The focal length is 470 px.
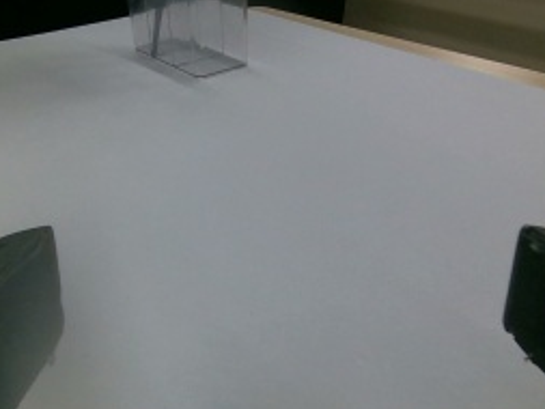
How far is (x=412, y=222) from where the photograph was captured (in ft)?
0.794

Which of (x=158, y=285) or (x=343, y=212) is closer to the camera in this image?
(x=158, y=285)

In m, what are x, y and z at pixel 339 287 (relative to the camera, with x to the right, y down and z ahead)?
(0.028, 0.036, 0.203)

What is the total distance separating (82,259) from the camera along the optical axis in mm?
217

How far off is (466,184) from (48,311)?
0.245 meters

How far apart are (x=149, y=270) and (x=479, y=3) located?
1.560m

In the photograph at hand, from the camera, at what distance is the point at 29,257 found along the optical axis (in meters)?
0.075

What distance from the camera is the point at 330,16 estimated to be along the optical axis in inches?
53.48

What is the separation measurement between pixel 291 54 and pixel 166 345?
0.364m

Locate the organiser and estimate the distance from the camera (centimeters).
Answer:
[188,13], 38.8 centimeters

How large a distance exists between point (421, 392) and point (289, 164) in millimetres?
164

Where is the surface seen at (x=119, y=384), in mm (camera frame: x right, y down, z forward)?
(-54, 64, 161)

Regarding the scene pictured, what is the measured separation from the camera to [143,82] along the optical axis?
1.358 ft

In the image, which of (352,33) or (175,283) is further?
(352,33)

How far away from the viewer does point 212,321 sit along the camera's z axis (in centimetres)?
18.6

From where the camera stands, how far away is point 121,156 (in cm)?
30.2

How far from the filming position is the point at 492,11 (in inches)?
57.01

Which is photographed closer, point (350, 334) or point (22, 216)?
point (350, 334)
